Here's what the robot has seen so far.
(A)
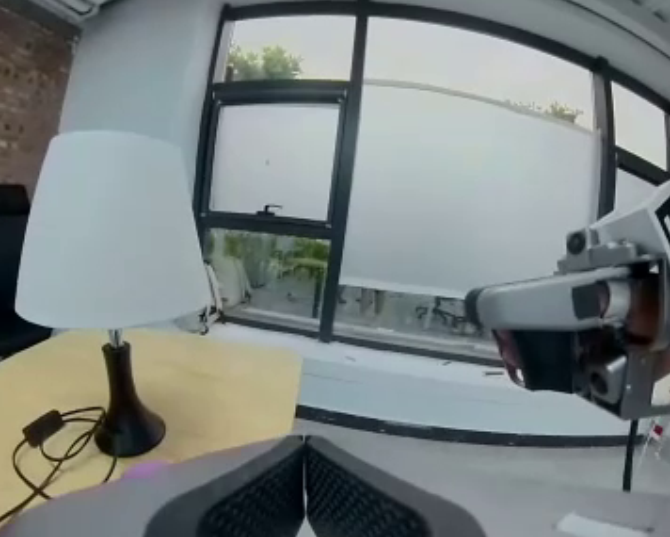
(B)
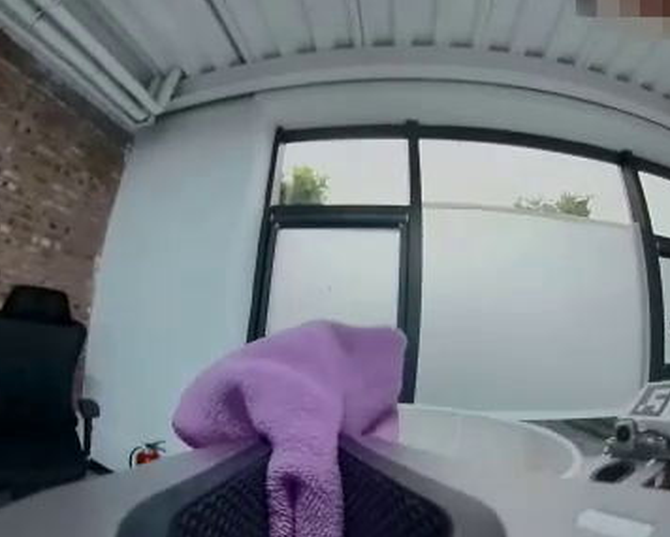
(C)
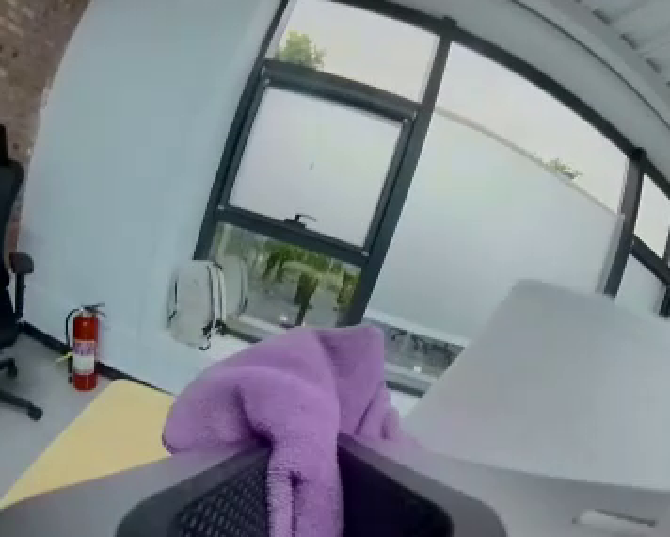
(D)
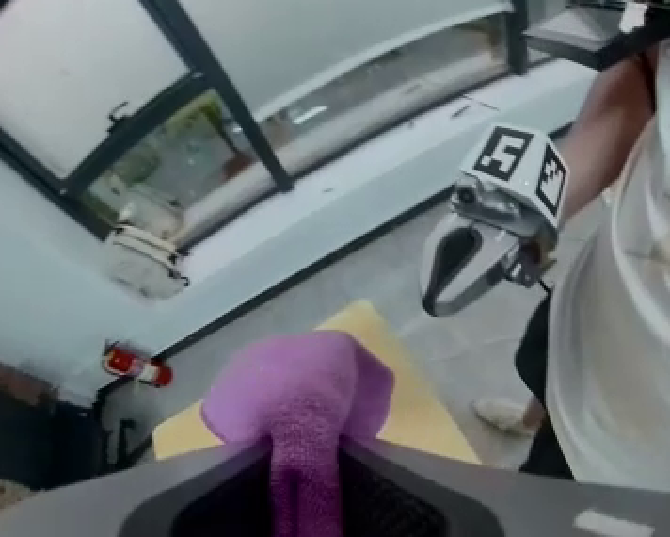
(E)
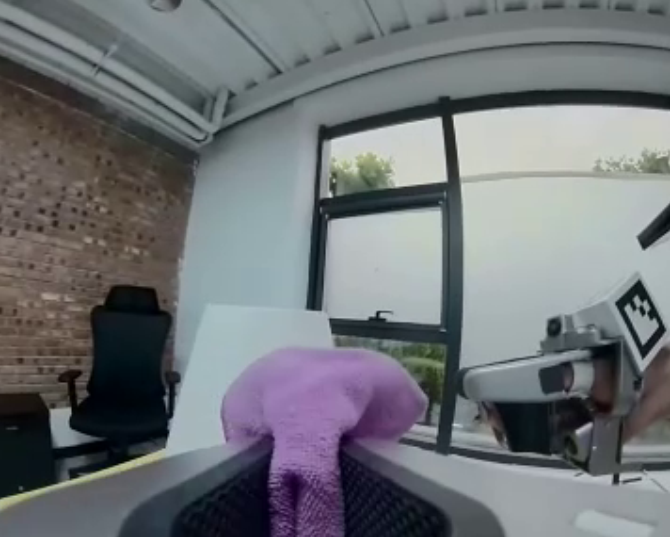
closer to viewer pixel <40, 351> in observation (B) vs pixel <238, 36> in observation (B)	pixel <40, 351> in observation (B)
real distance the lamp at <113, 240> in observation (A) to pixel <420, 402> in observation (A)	1.58 m
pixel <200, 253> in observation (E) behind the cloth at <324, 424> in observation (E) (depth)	2.04 m
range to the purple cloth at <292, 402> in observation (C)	0.10 m
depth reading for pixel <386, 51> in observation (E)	1.59 m
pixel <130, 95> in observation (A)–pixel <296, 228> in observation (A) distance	1.37 m
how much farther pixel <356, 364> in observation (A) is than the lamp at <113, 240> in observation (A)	1.26 m
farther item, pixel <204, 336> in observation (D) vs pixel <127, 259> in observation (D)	pixel <204, 336> in observation (D)
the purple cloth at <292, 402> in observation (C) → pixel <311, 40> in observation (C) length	1.90 m
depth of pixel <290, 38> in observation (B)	1.56 m
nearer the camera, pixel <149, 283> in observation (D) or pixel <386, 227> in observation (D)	pixel <149, 283> in observation (D)
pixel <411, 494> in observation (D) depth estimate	0.06 m
